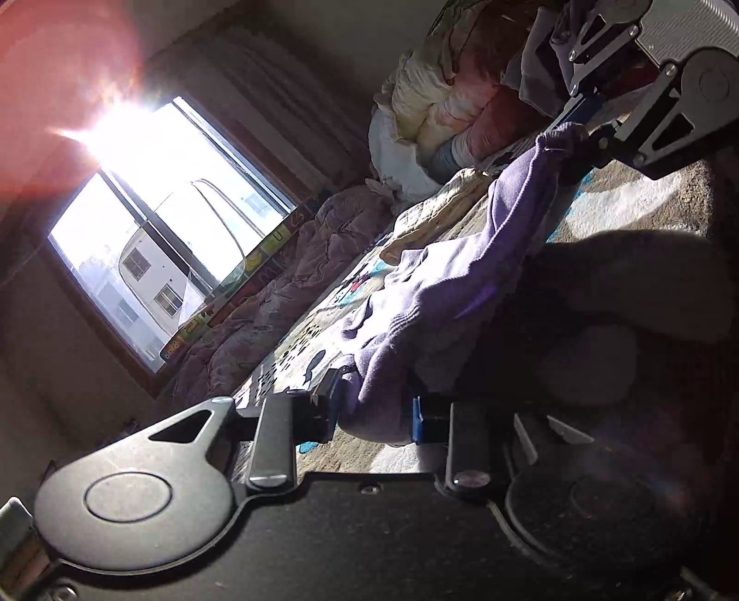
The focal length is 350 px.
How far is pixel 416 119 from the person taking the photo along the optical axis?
39.60 inches

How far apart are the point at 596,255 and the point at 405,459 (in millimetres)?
195

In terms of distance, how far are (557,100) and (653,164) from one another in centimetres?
60.7

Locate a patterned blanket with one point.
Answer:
(295, 352)

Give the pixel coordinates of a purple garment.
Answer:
(443, 286)

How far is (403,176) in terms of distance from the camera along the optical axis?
4.127 ft

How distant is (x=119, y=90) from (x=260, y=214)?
1.319 m

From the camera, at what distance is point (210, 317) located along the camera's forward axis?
1733 mm

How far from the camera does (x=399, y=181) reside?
4.403 feet

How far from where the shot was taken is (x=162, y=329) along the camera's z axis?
1.721 metres

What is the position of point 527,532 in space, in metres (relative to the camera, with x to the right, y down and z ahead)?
(0.026, 0.038, 0.043)

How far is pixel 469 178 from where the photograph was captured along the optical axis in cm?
62.2

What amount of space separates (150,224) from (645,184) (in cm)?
220.2

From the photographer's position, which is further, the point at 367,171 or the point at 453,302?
the point at 367,171

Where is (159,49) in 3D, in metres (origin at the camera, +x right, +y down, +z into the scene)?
(-1.339, -1.565, 1.423)

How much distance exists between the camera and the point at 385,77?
1704 millimetres

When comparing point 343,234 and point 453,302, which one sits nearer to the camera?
point 453,302

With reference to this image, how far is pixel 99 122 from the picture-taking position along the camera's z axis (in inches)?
56.66

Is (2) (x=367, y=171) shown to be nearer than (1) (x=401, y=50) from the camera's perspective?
No
